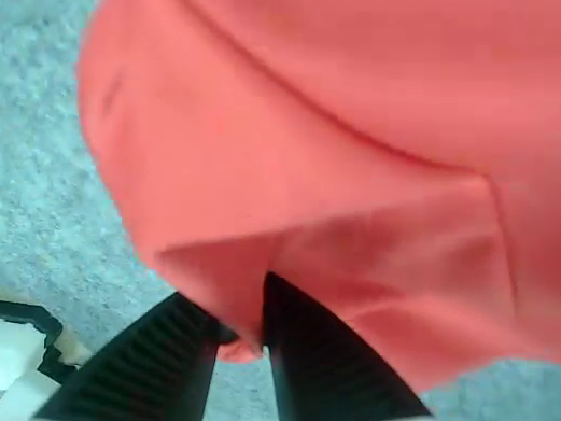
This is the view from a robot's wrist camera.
pixel (18,236) or pixel (395,1) farther away: Pixel (18,236)
depth at pixel (82,28): 11.8 centimetres
pixel (80,261) range from camera: 18.3 centimetres
estimated depth of pixel (90,404): 8.4 centimetres
